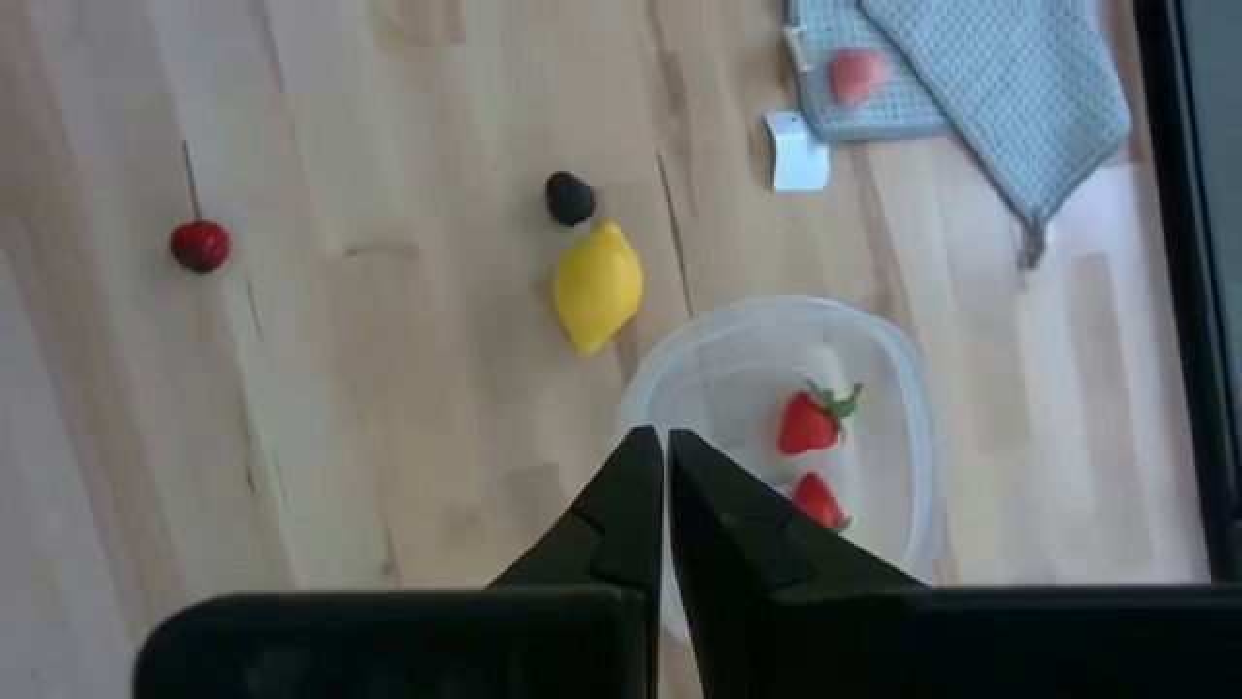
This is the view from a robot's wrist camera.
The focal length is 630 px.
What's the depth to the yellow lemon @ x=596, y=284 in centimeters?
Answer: 29.6
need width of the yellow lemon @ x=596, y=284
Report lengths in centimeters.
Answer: 4.8
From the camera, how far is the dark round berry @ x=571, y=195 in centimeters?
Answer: 32.2
